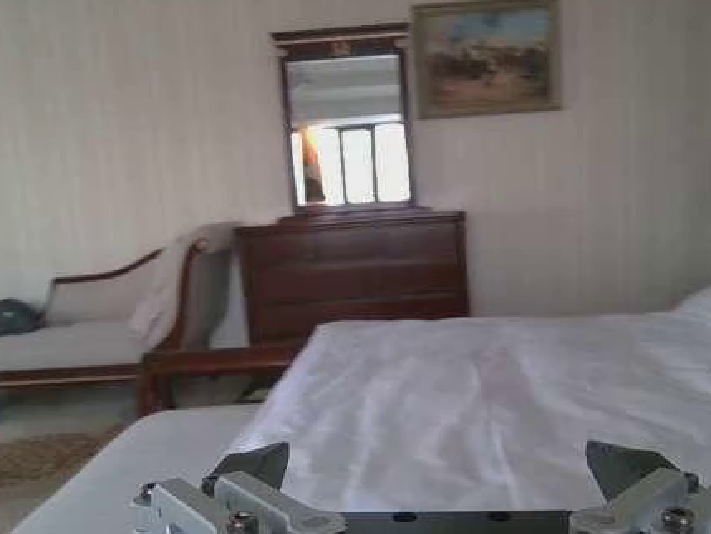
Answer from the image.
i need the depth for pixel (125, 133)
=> 12.4 ft
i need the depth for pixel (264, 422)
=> 3.8 ft
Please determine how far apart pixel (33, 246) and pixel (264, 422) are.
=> 10.5 ft
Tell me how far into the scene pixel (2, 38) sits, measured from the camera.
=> 12.3 ft
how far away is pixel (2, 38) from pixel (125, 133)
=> 2.6 ft
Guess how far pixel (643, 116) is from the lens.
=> 11.8 ft
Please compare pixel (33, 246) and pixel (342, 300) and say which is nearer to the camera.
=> pixel (342, 300)
